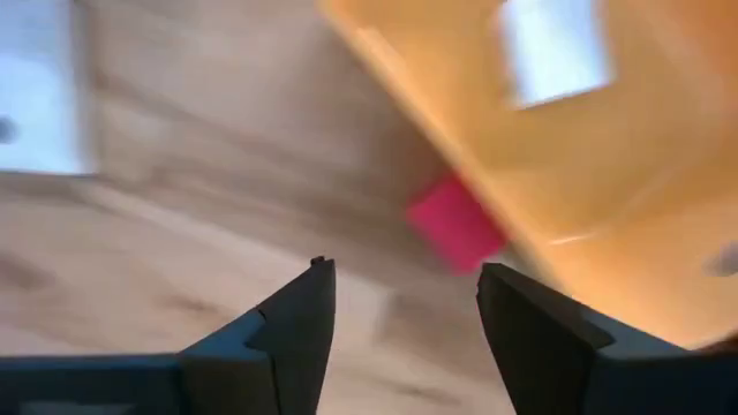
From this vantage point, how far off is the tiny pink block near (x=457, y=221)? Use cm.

18.2 cm

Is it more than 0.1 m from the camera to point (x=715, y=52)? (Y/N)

Y

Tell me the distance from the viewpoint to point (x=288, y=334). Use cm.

6.5 cm

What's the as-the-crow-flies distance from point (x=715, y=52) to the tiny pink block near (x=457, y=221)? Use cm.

14.5 cm

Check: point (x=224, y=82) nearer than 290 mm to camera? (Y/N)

Y

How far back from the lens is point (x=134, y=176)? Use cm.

19.2 cm

